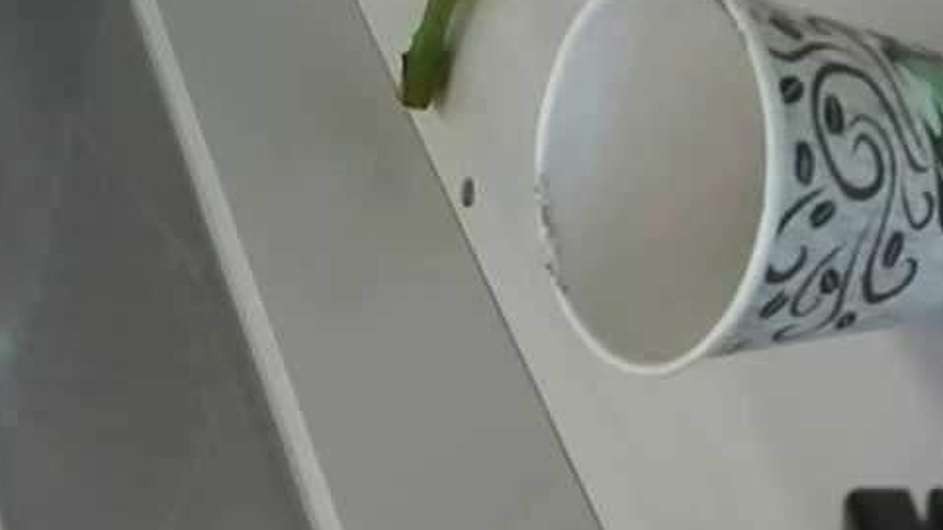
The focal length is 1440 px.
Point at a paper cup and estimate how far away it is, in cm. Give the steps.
Pixel: (812, 180)
Endpoints: (774, 4), (844, 333)
Span in the image = √((844 − 774)² + (333 − 4)²) = 336 px
Actual span ≈ 7.1 cm
Depth = focal length × actual span ÷ span in the image = 1440 × 7.1 ÷ 336 = 30.4 cm
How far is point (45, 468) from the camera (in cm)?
46.6
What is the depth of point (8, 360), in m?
0.486
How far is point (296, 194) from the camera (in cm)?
58.2
